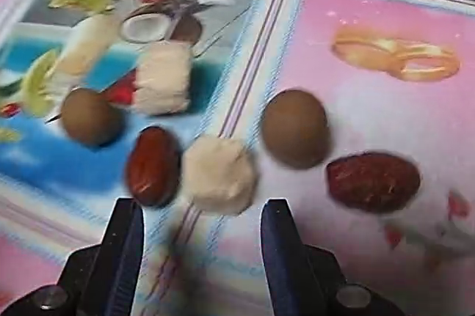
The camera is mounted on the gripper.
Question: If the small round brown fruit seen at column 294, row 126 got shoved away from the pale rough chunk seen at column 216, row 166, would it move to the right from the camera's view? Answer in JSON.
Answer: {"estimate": "yes"}

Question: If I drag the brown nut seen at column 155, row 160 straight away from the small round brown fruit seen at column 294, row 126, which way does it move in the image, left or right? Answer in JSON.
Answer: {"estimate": "left"}

